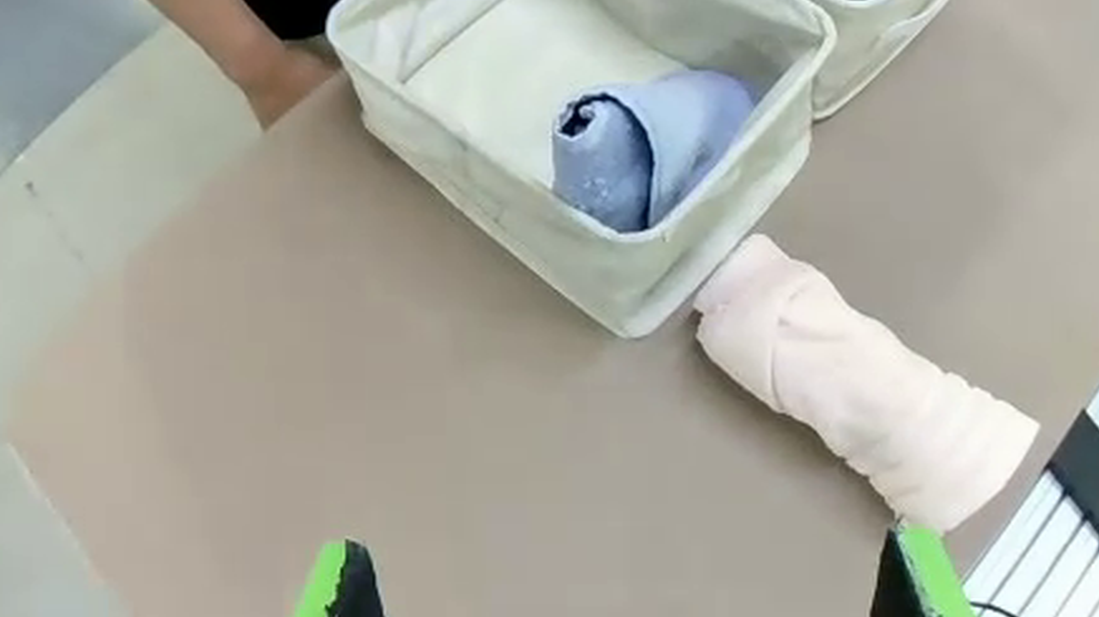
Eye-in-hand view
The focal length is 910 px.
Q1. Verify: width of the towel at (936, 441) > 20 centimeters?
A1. no

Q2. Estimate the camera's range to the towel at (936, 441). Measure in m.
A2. It's roughly 0.515 meters from the lens.

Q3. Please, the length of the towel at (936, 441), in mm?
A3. around 223 millimeters

